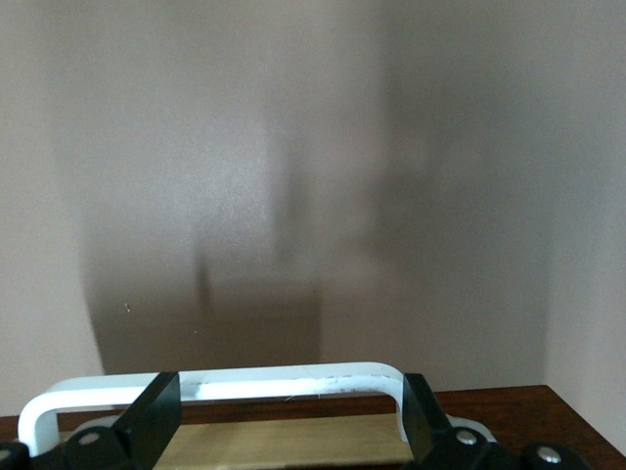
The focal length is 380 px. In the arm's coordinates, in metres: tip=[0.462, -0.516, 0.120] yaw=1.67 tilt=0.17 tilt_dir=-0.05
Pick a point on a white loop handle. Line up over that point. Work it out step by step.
White loop handle: pixel (348, 377)
Spot straight below the gripper: (292, 382)
Gap right in the image ≈ 0.024 m
Gap up in the image ≈ 0.007 m
Image right, in the arm's axes = (cos(yaw), sin(yaw)) = (cos(1.67), sin(1.67)) = (-0.099, 0.995)
Image up, in the arm's axes = (-sin(yaw), cos(yaw)) = (-0.995, -0.099)
Move = gap right × image right + gap up × image up = 0.024 × (-0.099, 0.995) + 0.007 × (-0.995, -0.099) = (-0.009, 0.023) m
New position = tip + move = (0.462, -0.516) + (-0.009, 0.023) = (0.453, -0.493) m
Length of the move = √((-0.009)² + 0.023²) = 0.025 m
Lined up already (within 0.02 m)? 0.025 ≥ 0.02, so no
